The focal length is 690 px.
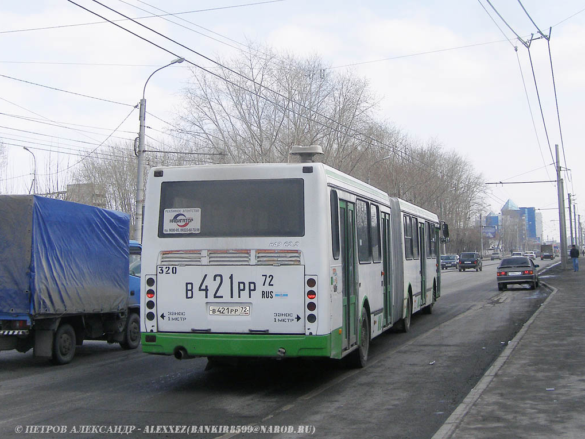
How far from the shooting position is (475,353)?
1200cm

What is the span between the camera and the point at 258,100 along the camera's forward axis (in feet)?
152

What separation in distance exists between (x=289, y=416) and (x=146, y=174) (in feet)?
111

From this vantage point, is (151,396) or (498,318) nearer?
(151,396)

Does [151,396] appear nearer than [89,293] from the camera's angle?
Yes

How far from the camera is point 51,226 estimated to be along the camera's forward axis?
37.4ft

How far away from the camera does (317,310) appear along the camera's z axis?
8367mm

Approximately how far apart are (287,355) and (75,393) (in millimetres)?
2808

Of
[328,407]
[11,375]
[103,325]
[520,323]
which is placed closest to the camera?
[328,407]

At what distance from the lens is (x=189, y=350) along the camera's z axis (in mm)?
8632

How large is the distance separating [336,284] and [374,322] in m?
2.86

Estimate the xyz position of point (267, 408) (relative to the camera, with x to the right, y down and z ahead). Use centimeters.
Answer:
(-29, 214, 779)

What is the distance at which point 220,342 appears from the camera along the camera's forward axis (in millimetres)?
8500

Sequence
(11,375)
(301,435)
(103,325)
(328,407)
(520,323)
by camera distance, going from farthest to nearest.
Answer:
(520,323) > (103,325) > (11,375) > (328,407) > (301,435)

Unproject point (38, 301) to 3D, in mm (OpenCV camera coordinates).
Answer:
(-3972, 1278, 10764)

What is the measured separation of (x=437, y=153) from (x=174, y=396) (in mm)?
71021

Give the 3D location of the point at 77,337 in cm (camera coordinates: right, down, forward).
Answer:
(-383, 210, 1230)

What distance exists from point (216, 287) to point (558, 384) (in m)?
4.41

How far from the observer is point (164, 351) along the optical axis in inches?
343

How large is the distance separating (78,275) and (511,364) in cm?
722

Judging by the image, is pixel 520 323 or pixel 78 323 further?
pixel 520 323

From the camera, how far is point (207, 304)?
341 inches

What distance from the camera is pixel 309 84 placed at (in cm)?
4666
